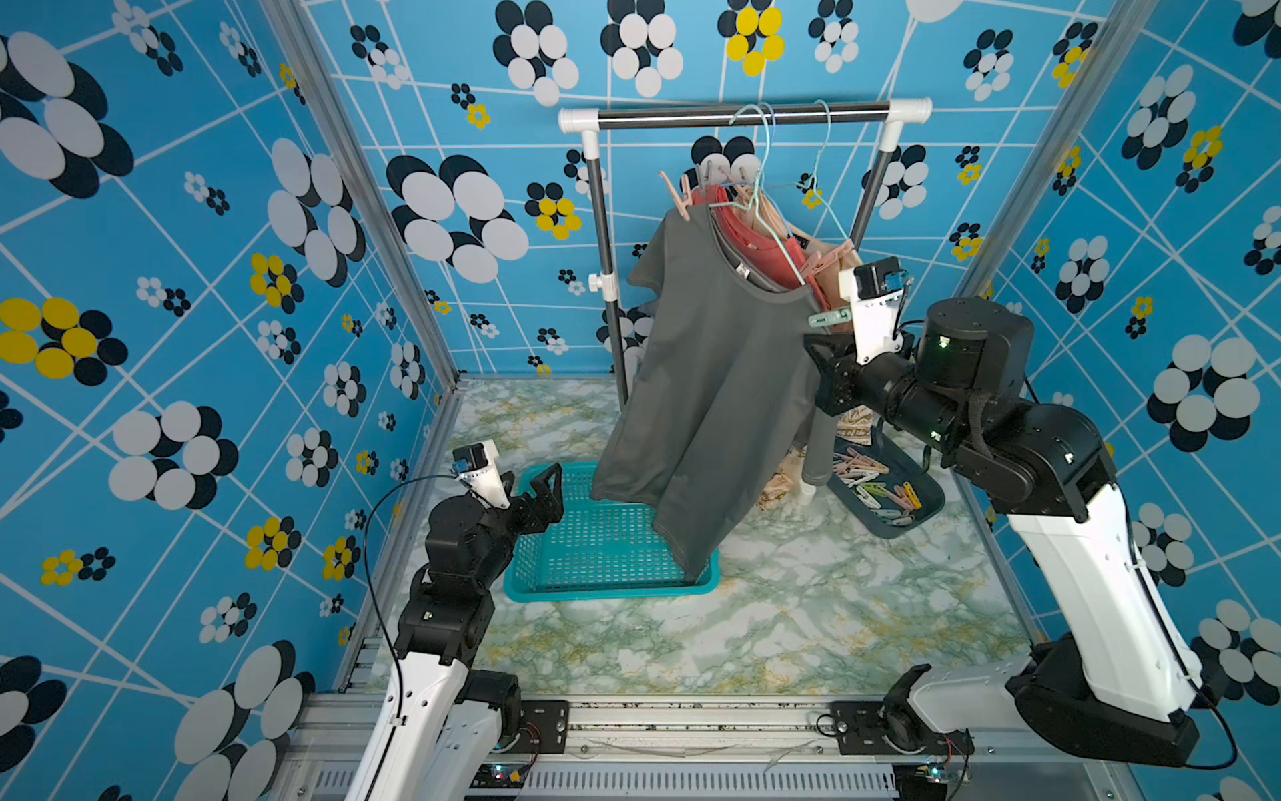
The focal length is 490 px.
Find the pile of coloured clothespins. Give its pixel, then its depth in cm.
(897, 504), 99.9 cm
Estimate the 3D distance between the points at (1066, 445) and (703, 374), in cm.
47.4
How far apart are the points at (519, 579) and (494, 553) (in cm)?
25.2
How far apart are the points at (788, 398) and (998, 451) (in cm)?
25.7
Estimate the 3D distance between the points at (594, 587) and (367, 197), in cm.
81.5
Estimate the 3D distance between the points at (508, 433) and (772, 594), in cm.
66.4
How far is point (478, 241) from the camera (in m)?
0.992
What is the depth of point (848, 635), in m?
0.842
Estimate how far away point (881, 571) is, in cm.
91.5
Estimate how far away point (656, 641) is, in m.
0.838
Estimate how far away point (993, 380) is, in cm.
36.4
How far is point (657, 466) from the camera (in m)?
0.945
